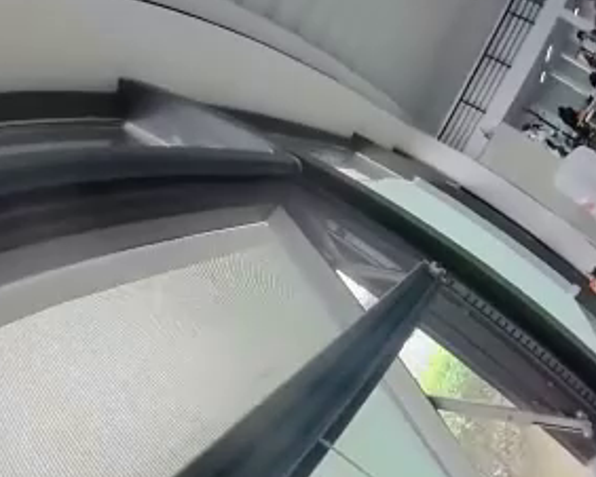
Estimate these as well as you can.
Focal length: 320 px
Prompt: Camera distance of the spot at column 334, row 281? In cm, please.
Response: 58.6 centimeters

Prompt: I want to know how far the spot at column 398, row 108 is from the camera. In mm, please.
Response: 3138 millimeters

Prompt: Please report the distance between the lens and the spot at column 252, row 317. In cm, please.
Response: 46.0 centimeters

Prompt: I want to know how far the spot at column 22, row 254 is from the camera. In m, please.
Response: 0.271 meters

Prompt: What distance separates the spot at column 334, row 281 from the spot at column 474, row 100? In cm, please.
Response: 545.3 centimeters

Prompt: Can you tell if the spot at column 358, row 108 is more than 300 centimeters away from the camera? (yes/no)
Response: no

